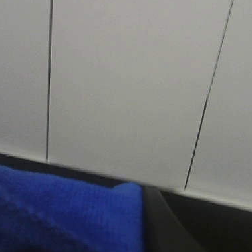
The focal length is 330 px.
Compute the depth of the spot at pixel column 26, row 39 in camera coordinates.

616 millimeters

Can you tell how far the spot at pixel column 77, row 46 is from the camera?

603 millimeters

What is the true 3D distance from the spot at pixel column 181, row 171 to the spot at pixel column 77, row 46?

318 millimeters

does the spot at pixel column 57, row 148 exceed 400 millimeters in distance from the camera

Yes

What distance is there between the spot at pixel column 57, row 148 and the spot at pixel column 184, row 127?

267 millimeters

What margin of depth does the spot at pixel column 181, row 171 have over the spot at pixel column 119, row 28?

101 millimeters

